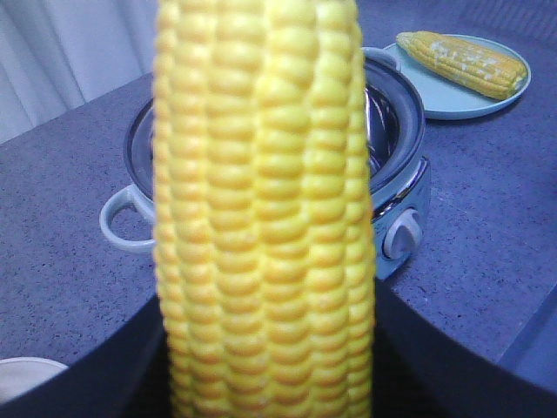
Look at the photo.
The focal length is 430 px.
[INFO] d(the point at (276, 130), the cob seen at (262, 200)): 1.3 cm.
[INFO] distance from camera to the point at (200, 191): 7.8 cm.
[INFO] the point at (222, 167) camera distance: 7.6 cm.
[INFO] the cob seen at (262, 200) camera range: 7.6 cm.
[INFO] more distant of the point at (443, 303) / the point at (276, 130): The point at (443, 303).
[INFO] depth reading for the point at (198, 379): 8.5 cm.
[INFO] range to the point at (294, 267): 7.9 cm.
